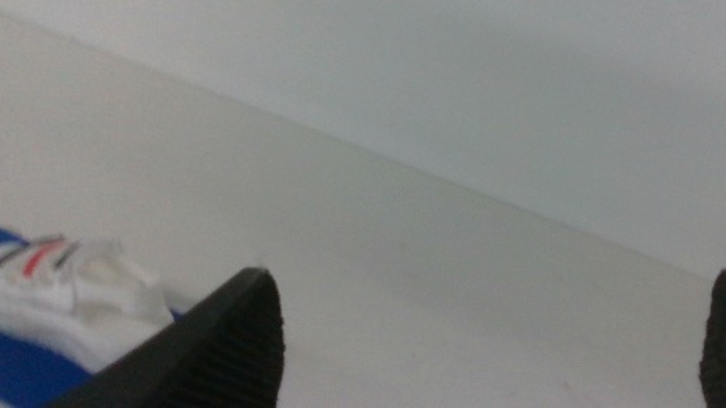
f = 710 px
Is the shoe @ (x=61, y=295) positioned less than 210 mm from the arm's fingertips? no
